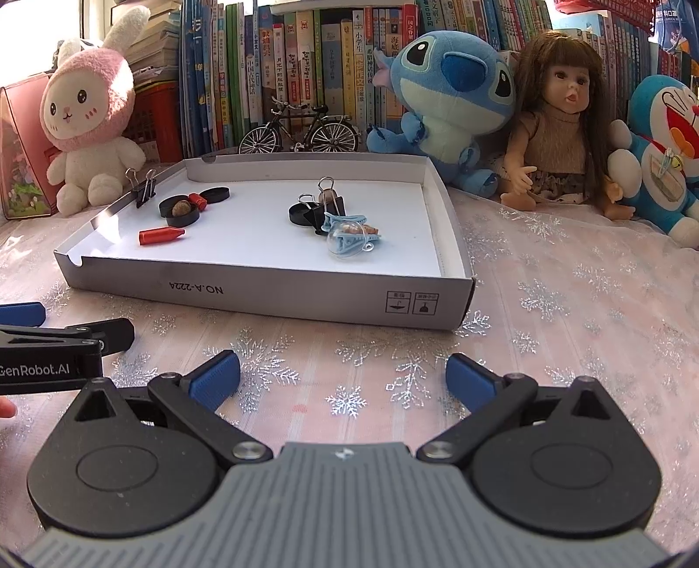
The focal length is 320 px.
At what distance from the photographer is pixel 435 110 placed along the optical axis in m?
0.305

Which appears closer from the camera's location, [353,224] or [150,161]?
[353,224]

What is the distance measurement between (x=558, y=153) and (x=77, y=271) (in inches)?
19.42

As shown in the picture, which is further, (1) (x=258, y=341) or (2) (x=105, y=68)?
(2) (x=105, y=68)

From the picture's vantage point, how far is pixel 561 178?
1.050 ft

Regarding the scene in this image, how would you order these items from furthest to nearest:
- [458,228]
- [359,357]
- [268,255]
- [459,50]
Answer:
[459,50], [268,255], [458,228], [359,357]

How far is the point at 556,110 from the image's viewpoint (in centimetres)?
28.2

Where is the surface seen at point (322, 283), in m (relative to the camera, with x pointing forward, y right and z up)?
(0.162, -0.012, -0.003)

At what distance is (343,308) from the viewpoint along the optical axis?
0.558ft

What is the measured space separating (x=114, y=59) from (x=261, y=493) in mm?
492

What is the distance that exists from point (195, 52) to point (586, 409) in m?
0.555

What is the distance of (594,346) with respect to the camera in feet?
0.513

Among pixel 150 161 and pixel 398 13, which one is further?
pixel 150 161

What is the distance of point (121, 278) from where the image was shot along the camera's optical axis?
18.1 cm

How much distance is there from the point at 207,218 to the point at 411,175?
217 mm

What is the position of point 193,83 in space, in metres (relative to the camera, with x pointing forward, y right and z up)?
(0.392, -0.230, 0.296)

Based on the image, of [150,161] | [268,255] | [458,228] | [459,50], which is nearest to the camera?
[458,228]

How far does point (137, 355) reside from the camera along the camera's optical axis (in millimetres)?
156

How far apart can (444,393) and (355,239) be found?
125 millimetres

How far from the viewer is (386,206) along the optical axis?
29.5 centimetres

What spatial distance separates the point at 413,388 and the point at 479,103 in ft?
0.960

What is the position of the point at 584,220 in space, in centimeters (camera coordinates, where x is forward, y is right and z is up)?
(28.8, 26.6, 6.4)

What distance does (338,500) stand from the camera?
0.044m
